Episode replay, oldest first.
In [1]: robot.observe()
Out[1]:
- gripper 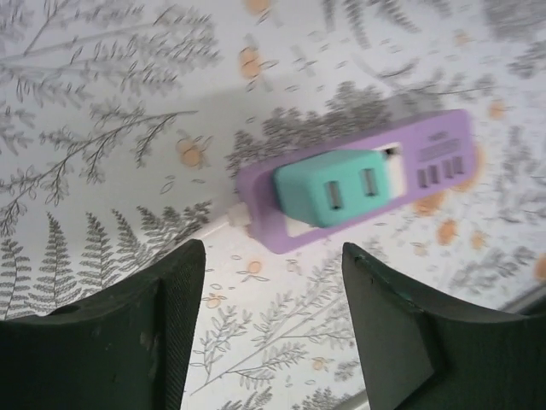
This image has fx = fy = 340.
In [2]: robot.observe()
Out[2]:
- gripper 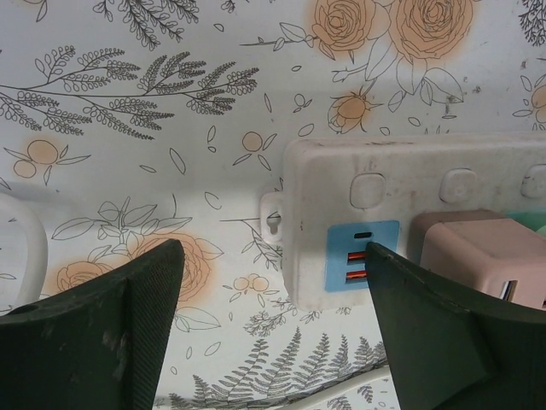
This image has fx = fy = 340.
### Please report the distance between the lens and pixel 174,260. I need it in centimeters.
Pixel 174,260 sits 13.6 cm from the camera.

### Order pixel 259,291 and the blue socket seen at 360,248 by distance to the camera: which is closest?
Of the two, pixel 259,291 and the blue socket seen at 360,248, the one nearest the camera is the blue socket seen at 360,248.

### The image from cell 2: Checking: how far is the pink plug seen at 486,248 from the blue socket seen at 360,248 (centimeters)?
The Euclidean distance from the pink plug seen at 486,248 to the blue socket seen at 360,248 measures 5.0 cm.

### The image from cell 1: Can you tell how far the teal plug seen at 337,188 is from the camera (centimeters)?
The camera's distance to the teal plug seen at 337,188 comes out to 14.0 cm.

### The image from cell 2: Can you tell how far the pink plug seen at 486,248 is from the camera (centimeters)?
The pink plug seen at 486,248 is at a depth of 11.3 cm.

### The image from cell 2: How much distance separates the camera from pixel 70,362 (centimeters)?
From where the picture was taken, pixel 70,362 is about 6.8 cm away.

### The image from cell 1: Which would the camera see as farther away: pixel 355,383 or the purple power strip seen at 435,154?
Of the two, pixel 355,383 and the purple power strip seen at 435,154, the farther is pixel 355,383.

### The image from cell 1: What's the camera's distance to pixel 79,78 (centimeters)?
The estimated depth of pixel 79,78 from the camera is 16.5 cm.

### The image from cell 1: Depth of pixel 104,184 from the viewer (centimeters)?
In camera coordinates, pixel 104,184 has a depth of 17.7 cm.

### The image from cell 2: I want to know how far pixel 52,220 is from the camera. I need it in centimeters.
Pixel 52,220 sits 15.2 cm from the camera.

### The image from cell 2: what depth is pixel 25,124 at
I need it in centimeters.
Along the camera's viewing axis, pixel 25,124 is 13.6 cm out.

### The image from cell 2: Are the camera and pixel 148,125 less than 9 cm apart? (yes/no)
No

